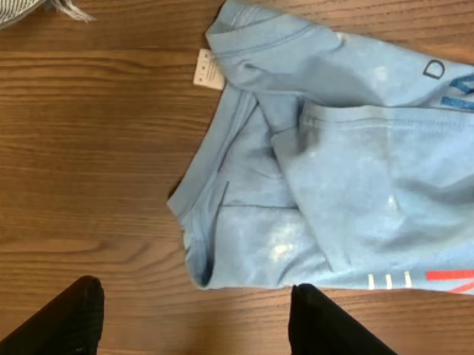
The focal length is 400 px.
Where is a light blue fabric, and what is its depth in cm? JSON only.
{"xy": [388, 170], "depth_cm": 30.4}
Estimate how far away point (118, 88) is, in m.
0.302
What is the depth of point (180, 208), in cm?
33.1
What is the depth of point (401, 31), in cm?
27.2
